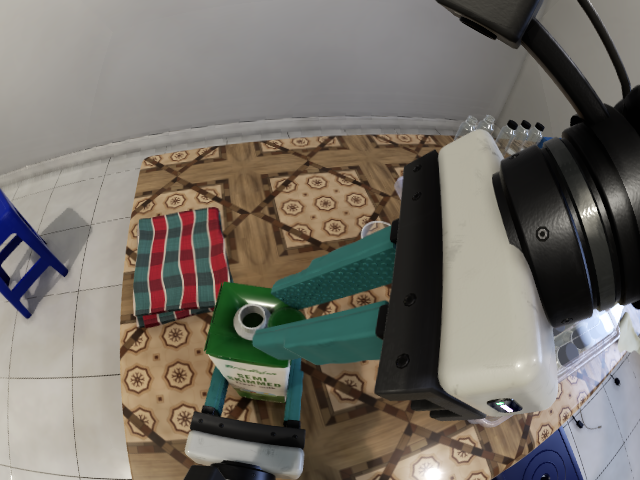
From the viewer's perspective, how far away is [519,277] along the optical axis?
68mm

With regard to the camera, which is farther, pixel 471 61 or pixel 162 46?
pixel 471 61

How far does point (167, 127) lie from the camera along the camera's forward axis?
5.388 feet

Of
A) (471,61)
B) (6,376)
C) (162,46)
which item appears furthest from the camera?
(471,61)

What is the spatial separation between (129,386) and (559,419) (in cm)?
74.7

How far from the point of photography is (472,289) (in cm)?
7.7

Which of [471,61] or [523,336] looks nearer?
[523,336]

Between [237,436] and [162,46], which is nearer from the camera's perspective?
[237,436]

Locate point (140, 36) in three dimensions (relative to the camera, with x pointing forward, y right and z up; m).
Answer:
(1.152, -0.929, 1.053)

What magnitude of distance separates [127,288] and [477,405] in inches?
21.60

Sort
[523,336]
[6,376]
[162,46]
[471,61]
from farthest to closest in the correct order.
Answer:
[471,61] → [162,46] → [6,376] → [523,336]

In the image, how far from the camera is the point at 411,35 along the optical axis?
156.2 centimetres

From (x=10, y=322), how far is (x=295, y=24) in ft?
6.924

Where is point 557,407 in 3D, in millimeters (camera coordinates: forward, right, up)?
(397, 450, -318)

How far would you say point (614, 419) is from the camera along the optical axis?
89.0 cm

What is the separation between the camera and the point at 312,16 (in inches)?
53.49

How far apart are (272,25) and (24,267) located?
72.56 inches

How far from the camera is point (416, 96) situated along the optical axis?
196.0 centimetres

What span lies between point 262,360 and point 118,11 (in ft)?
5.729

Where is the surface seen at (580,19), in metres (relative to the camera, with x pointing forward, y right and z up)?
(1.186, 1.831, 1.549)

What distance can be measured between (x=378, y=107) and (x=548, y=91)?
1392 millimetres

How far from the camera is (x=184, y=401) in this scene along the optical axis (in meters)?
0.369

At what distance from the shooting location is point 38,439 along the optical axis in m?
0.642
